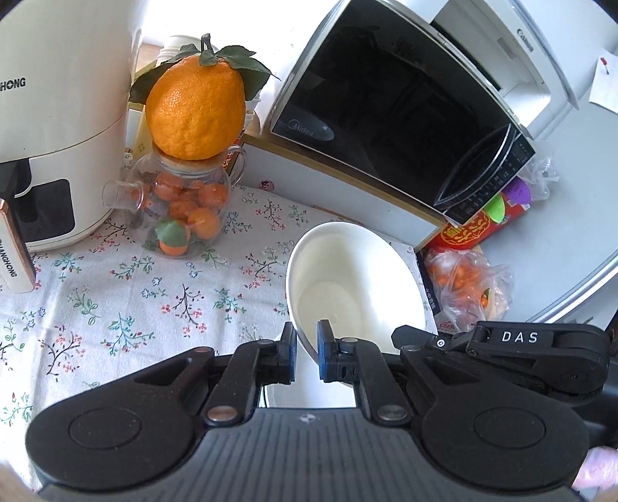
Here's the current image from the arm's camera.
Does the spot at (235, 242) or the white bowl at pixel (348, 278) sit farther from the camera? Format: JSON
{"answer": "spot at (235, 242)"}
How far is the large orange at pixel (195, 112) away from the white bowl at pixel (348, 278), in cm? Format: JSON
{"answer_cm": 18.0}
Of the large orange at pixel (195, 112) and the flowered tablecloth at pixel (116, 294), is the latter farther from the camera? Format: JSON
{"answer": true}
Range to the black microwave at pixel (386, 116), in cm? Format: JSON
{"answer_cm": 37.2}
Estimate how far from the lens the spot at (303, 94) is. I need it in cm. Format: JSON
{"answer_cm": 33.5}
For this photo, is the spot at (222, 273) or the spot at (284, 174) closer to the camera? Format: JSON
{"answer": "spot at (222, 273)"}
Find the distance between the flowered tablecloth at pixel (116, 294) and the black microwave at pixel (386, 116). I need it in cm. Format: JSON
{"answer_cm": 42.3}
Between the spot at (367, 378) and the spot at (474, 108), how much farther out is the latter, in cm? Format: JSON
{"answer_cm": 27.7}
